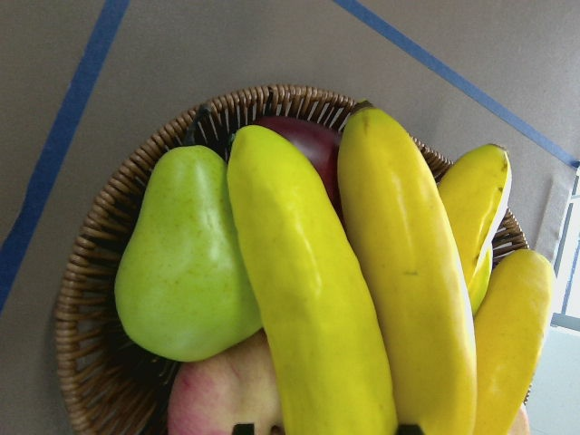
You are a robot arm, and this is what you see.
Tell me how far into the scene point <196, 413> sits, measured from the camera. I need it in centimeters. About 17.0 centimeters from the camera.
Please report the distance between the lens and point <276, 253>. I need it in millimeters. The depth is 148 millimeters.
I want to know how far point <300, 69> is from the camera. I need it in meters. It's 0.259 meters away.
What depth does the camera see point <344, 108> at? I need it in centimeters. Roughly 22.7 centimeters.
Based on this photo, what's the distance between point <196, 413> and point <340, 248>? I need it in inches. Roughly 3.6 inches.
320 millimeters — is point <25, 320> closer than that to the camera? yep
